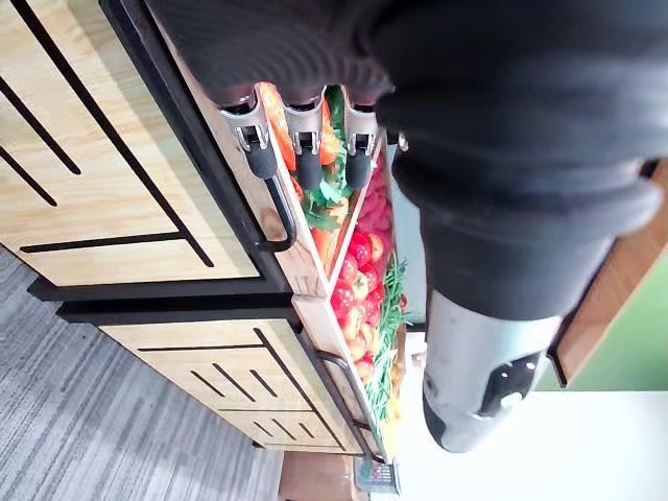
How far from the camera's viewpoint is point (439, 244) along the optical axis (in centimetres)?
7.0

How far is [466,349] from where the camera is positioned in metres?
0.092

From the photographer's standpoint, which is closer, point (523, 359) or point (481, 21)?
point (481, 21)

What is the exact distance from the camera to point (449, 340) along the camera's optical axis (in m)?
0.097

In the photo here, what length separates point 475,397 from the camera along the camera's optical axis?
10.2cm

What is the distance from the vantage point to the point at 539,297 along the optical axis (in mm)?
66

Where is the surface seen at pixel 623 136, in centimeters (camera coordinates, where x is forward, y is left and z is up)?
(5.0, -4.4, 2.0)

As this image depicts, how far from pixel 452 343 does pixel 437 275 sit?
25mm

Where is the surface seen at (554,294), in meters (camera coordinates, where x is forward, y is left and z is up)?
(0.066, -0.044, -0.007)

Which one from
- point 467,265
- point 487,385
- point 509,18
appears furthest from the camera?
point 487,385

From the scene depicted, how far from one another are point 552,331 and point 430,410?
6.3cm

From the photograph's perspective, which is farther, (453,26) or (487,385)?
(487,385)

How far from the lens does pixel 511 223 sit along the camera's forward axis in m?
0.050

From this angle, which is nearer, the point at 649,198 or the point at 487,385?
the point at 649,198

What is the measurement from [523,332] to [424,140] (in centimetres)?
5.4

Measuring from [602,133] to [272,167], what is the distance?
15.3 centimetres

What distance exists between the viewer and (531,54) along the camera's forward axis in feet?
0.135

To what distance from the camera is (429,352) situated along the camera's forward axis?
11.2 centimetres

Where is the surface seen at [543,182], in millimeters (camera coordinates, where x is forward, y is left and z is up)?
(49, -31, 12)

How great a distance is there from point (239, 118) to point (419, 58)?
10.3 centimetres

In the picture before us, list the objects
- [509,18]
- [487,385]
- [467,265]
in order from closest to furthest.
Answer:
1. [509,18]
2. [467,265]
3. [487,385]

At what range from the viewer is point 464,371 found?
98 millimetres

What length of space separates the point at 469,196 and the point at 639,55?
0.093 feet
